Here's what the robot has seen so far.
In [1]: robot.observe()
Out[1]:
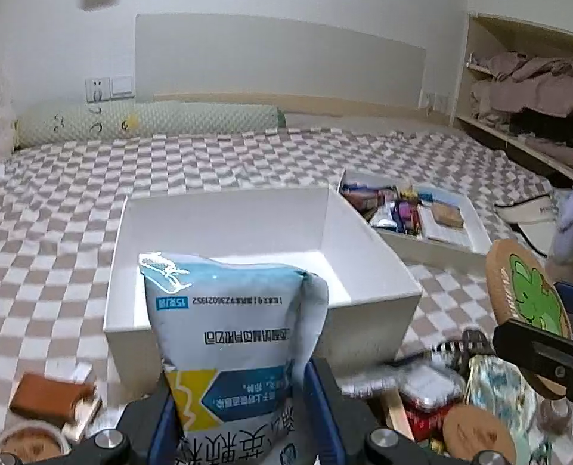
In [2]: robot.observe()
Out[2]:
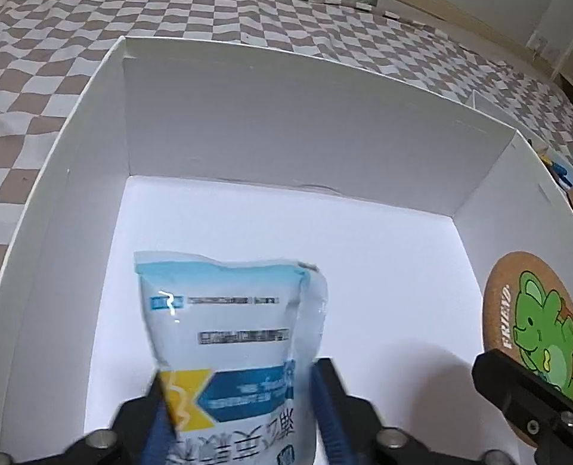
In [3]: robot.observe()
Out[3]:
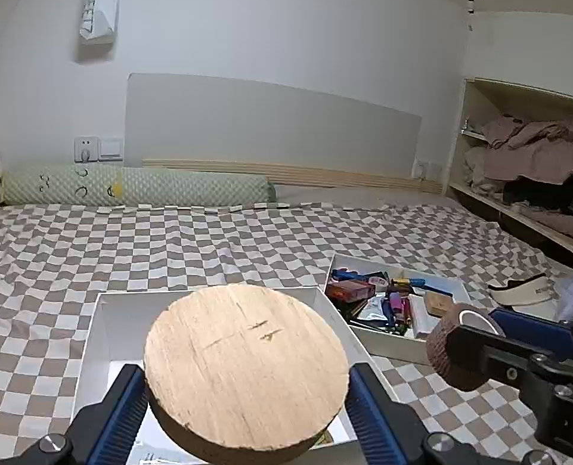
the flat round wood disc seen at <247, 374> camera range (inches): 4.0
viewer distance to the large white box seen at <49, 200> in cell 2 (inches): 4.4
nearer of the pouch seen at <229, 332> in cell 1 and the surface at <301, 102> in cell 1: pouch seen at <229, 332> in cell 1
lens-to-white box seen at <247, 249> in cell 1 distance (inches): 22.5
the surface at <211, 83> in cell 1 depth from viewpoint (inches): 47.2
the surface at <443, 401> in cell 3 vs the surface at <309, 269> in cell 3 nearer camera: surface at <443, 401> in cell 3
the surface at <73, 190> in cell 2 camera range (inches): 5.4
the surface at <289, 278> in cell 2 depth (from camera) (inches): 4.7
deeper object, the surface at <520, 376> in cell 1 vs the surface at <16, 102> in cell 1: surface at <16, 102> in cell 1
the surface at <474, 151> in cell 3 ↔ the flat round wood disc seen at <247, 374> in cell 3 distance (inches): 68.8
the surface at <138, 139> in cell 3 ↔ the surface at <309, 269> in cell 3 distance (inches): 28.6
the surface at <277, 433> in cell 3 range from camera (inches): 3.5
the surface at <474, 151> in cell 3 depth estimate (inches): 60.5
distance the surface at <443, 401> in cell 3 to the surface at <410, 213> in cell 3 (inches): 36.8
